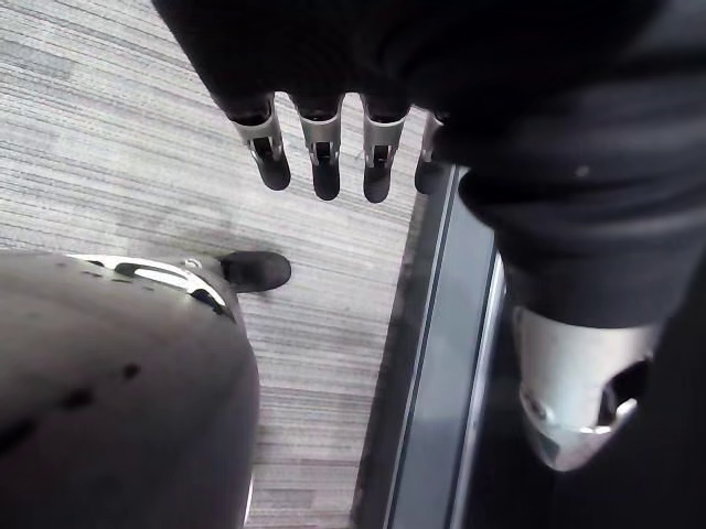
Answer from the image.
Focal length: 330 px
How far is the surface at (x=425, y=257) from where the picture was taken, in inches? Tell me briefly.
The camera is separated from the surface at (x=425, y=257) by 22.7 inches.
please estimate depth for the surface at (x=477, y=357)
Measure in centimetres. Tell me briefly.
Looking through the camera, the surface at (x=477, y=357) is about 54.6 centimetres away.
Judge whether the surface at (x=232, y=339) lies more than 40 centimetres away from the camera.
no
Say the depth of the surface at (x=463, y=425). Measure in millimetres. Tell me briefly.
The camera is separated from the surface at (x=463, y=425) by 539 millimetres.
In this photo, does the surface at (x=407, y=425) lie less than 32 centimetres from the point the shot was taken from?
no
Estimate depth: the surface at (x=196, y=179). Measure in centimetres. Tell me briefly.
From the viewpoint of this photo, the surface at (x=196, y=179) is 53.4 centimetres away.
